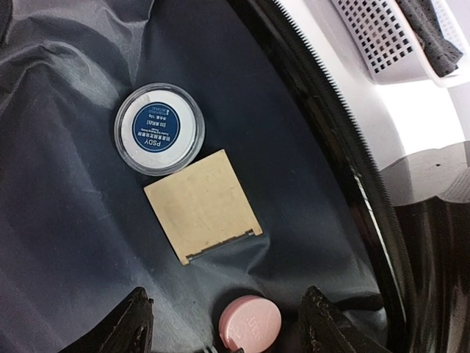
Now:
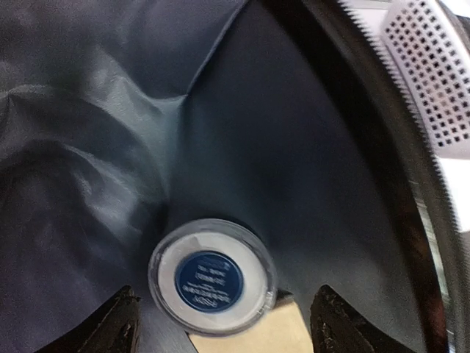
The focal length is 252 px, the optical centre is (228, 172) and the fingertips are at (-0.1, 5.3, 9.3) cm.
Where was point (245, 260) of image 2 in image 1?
[180, 107]
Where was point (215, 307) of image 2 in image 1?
[160, 146]
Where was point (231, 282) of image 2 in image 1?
[170, 124]
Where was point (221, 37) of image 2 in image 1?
out of view
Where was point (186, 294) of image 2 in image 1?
[140, 138]
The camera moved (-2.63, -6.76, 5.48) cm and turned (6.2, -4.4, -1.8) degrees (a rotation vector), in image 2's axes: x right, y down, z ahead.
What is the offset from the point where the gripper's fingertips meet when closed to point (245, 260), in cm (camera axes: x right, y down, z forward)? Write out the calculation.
In image 1: (180, 107)
Lens distortion: small
With the camera's turn undone = (180, 107) rotated by (-6.2, 4.4, 1.8) degrees = (202, 135)
Parallax in y = 135 - 260 = -125 px
Pixels from centre = 135 - 172 = -37 px
Depth = (focal length * move down - pixels from centre * move ahead) / parallax = (252 * (-6.76) - (-37) * 5.48) / (-125) = (-1703.52 - (-202.76)) / (-125) = -1500.76 / (-125) = 12.0 cm
Right of the camera ~ 0.8 cm
Down from the camera ~ 4.4 cm
Offset = (right, down, depth) - fingertips = (0.8, 4.4, 12.0) - (-0.1, 5.3, 9.3) = (0.9, -0.9, 2.7) cm
Between the fingers? no
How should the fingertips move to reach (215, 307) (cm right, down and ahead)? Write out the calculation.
In image 1: (160, 146)
Lens distortion: too large to triangulate
Estimated depth ~ 11.4 cm
Right of the camera ~ -0.7 cm
Down from the camera ~ 6.7 cm
Offset = (right, down, depth) - fingertips = (-0.7, 6.7, 11.4) - (-0.1, 5.3, 9.3) = (-0.6, 1.4, 2.1) cm
Between the fingers? no
